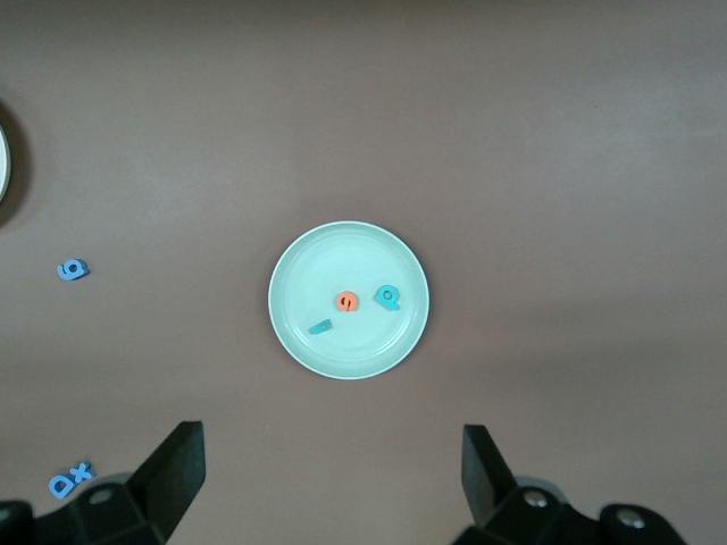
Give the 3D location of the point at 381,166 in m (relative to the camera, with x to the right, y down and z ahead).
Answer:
(0.018, -0.135, 0.550)

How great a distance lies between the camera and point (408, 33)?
53.3 centimetres

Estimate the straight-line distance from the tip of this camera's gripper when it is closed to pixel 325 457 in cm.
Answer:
47.1

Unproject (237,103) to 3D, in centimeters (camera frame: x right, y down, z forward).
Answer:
(-16.0, -21.3, 54.5)

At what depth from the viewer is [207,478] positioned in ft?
1.970

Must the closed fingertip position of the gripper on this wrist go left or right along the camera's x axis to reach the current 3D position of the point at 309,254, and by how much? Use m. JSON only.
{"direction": "left", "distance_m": 0.061}

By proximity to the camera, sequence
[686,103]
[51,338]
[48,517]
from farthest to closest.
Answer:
[51,338], [686,103], [48,517]

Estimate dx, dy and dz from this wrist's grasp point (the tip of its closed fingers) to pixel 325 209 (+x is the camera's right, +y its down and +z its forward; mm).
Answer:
(-41, -142, 394)

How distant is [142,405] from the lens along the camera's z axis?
0.591 metres

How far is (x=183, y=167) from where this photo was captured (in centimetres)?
55.5

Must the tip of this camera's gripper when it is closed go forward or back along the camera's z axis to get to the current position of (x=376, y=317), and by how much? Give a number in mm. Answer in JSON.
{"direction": "forward", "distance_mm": 401}

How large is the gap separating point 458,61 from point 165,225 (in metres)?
0.421

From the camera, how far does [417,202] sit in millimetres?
554

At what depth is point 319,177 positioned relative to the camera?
0.553m

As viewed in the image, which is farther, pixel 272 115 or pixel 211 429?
pixel 211 429

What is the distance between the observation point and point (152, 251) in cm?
56.7

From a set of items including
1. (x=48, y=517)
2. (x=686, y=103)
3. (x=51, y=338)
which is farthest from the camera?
(x=51, y=338)

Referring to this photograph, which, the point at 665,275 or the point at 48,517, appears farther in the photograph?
the point at 665,275

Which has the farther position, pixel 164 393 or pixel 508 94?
pixel 164 393

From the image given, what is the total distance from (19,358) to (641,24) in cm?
90.2

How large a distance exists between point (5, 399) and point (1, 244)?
0.210 m

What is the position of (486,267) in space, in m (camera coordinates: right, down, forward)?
(0.154, -0.009, 0.561)

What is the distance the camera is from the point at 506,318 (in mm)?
568

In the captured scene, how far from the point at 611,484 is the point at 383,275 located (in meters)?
0.421

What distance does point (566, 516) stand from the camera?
10.1cm

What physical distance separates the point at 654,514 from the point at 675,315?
1.885 feet

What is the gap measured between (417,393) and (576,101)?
1.376 feet
